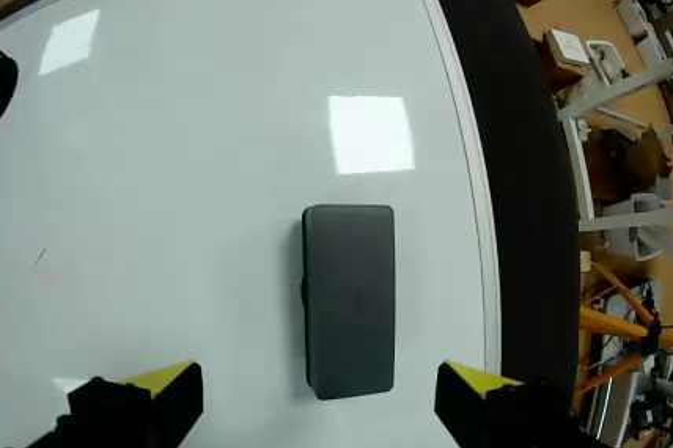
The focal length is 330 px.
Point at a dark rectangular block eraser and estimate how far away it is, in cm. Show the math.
Location: (346, 239)
Opposite edges: (304, 301), (393, 301)
Size in the image = 393 − 304 = 89 px
Actual size ≈ 5.0 cm
Distance from the camera = focal length × actual size ÷ size in the image = 330 × 5.0 ÷ 89 = 18.5 cm
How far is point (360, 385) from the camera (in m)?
0.176
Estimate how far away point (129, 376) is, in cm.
19.4
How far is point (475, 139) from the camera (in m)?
0.230
